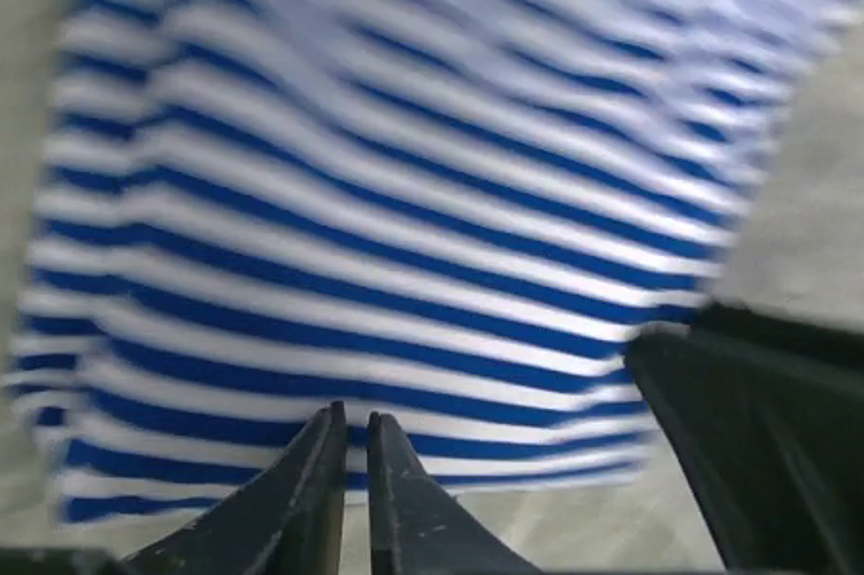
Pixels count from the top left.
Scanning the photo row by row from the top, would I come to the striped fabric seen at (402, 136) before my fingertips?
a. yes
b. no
a

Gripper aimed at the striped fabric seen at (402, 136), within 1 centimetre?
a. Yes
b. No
b

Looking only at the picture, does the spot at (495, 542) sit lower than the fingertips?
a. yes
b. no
a

